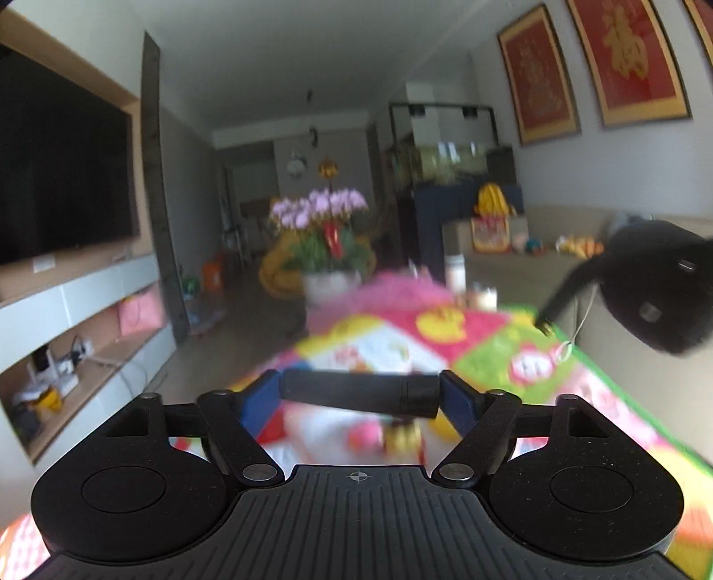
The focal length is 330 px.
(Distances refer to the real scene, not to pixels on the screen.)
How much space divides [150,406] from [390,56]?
4.073 meters

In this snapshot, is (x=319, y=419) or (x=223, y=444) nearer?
(x=223, y=444)

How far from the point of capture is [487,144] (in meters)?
2.513

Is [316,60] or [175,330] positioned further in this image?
[316,60]

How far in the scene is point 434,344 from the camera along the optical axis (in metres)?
0.633

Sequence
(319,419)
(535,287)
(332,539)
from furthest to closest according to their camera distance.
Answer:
(535,287), (319,419), (332,539)

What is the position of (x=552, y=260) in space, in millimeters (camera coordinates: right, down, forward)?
(1032, -183, 1547)

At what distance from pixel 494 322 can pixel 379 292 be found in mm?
361

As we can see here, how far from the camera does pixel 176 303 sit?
237.9 cm

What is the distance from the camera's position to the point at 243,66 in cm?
291.8

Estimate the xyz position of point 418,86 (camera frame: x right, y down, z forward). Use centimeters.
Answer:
(74.7, -256.0, 348.1)

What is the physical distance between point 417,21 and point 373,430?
10.895 ft

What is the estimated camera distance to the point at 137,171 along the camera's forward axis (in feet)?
6.270

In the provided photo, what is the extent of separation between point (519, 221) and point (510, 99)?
1122 millimetres

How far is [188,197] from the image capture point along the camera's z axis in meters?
3.675

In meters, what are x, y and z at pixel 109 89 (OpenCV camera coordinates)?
(-1.622, -1.345, 1.399)

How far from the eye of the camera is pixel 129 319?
1.845 meters

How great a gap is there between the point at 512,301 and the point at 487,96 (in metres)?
2.133

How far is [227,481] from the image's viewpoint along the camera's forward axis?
0.188ft

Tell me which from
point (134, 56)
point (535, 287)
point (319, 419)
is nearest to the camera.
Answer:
point (319, 419)

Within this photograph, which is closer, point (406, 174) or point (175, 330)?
point (175, 330)

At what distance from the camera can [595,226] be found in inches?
62.15

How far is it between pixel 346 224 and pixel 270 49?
8.894 ft
